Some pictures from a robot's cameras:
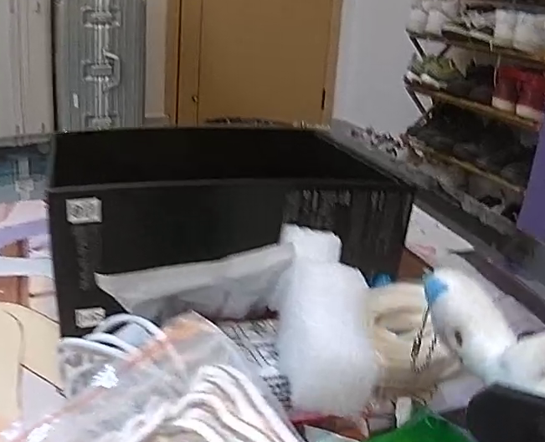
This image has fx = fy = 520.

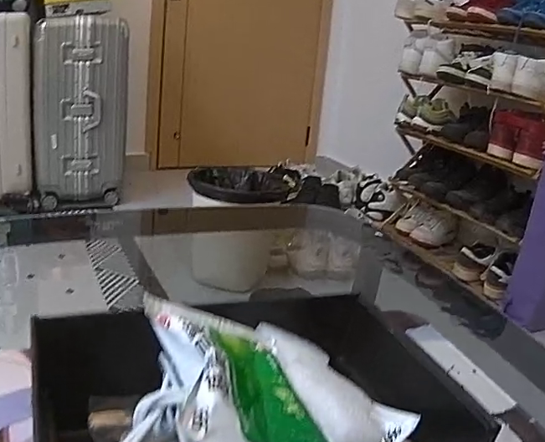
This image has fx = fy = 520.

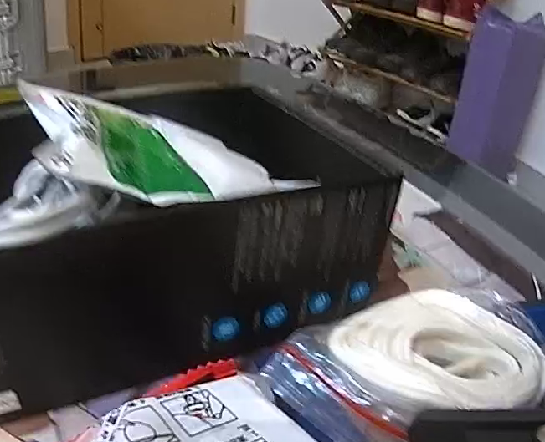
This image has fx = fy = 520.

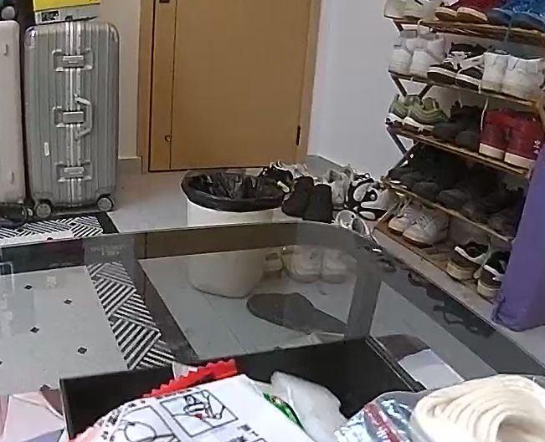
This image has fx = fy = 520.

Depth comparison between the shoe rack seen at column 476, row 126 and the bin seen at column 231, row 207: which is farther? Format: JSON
{"estimate": "shoe rack"}

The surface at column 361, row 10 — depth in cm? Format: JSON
{"estimate_cm": 231.8}

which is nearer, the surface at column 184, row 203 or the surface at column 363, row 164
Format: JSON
{"estimate": "surface at column 184, row 203"}

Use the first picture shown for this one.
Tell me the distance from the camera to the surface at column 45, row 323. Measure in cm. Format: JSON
{"estimate_cm": 22.6}

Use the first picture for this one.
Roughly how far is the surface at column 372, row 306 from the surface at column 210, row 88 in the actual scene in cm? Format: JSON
{"estimate_cm": 243.1}

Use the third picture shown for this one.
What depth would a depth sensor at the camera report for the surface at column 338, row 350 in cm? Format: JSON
{"estimate_cm": 16.8}

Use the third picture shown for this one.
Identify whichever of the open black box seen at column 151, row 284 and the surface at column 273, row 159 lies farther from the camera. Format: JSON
{"estimate": "surface at column 273, row 159"}

